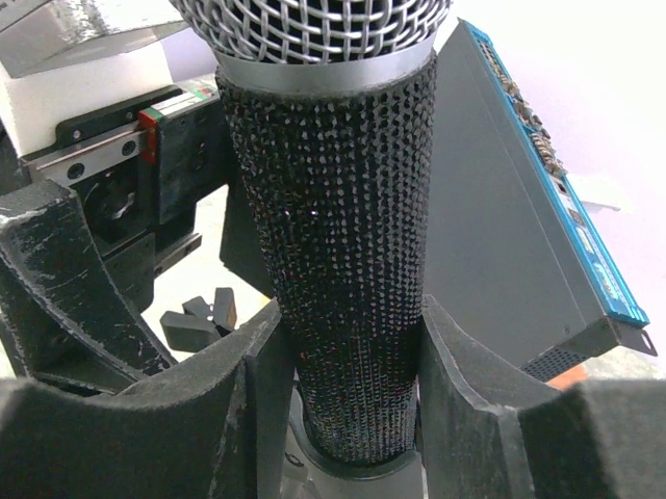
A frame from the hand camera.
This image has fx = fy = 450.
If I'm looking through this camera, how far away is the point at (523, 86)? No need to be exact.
About 24in
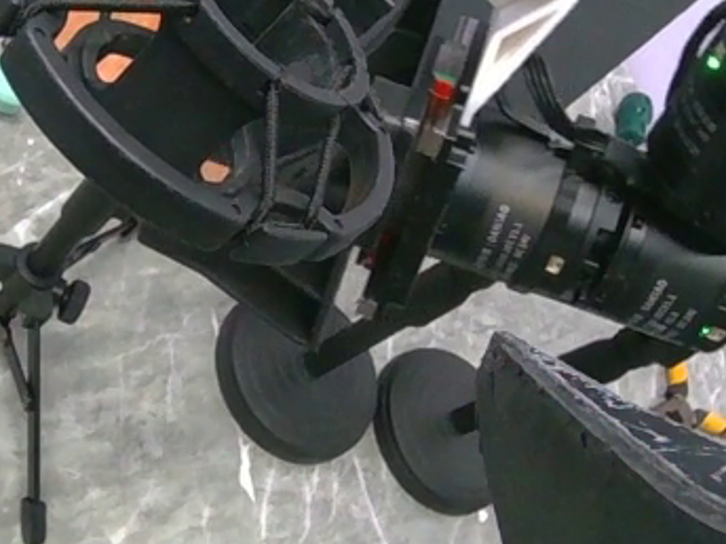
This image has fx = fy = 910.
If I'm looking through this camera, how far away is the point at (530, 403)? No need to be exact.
About 5in
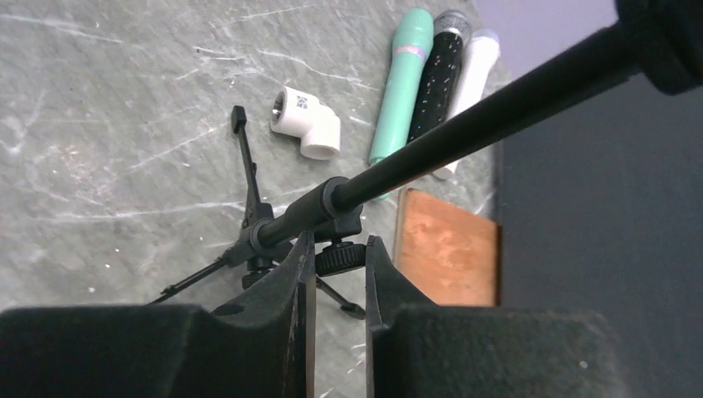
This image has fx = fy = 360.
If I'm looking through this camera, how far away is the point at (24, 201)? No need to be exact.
About 8in
